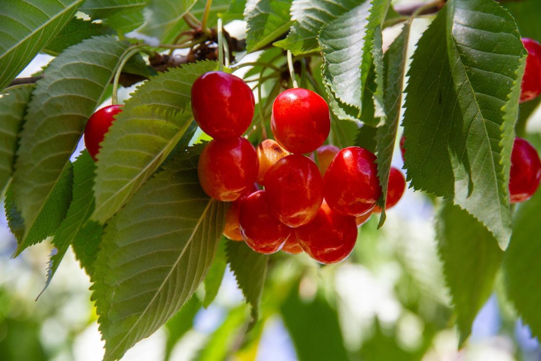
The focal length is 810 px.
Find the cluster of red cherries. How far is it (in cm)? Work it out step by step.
Location: (285, 172)
Edges: (191, 96), (355, 229)
Size in the image = sqrt((355 - 191)**2 + (229 - 96)**2) = 211 px
True size ~ 6.6 cm
Depth = focal length * true size / size in the image = 810 * 6.6 / 211 = 25.3 cm
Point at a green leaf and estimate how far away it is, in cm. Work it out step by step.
Location: (60, 119)
Edges: (27, 231), (99, 36)
Size in the image = sqrt((99 - 27)**2 + (231 - 36)**2) = 208 px
True size ~ 6.2 cm
Depth = focal length * true size / size in the image = 810 * 6.2 / 208 = 24.1 cm
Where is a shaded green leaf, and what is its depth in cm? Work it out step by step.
Location: (466, 263)
Edges: (457, 206), (463, 342)
Size in the image = sqrt((463 - 457)**2 + (342 - 206)**2) = 136 px
True size ~ 5.9 cm
Depth = focal length * true size / size in the image = 810 * 5.9 / 136 = 35.1 cm
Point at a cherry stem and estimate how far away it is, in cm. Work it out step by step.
Location: (291, 69)
Edges: (288, 50), (295, 87)
Size in the image = sqrt((295 - 288)**2 + (87 - 50)**2) = 38 px
True size ~ 1.3 cm
Depth = focal length * true size / size in the image = 810 * 1.3 / 38 = 27.7 cm
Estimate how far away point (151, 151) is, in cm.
24.4
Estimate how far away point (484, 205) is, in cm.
23.9
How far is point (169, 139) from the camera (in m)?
0.25
